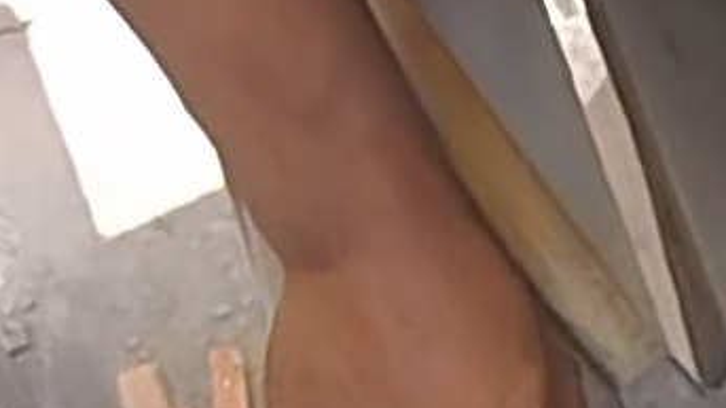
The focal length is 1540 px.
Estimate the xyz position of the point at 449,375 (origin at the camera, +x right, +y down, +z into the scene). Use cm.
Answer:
(2.4, 4.8, 43.3)

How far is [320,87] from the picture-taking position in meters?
0.418

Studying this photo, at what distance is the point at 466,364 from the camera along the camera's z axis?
0.434m

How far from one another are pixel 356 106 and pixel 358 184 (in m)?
0.022

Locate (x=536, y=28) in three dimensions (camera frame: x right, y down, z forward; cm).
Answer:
(6.9, -7.0, 61.0)

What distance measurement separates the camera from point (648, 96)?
0.581 m

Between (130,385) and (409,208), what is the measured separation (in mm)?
2114

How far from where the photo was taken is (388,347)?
17.14 inches

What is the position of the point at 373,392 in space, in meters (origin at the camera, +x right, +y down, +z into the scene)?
(0.003, 0.053, 0.437)

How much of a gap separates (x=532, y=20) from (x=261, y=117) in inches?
8.31

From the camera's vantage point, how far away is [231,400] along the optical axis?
247.1 centimetres

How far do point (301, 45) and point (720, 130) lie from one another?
0.223 m

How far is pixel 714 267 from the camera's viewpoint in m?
0.559

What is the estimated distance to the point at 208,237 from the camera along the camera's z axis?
8.677 feet

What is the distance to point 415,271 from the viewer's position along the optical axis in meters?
0.432

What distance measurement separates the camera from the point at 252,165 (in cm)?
43.8
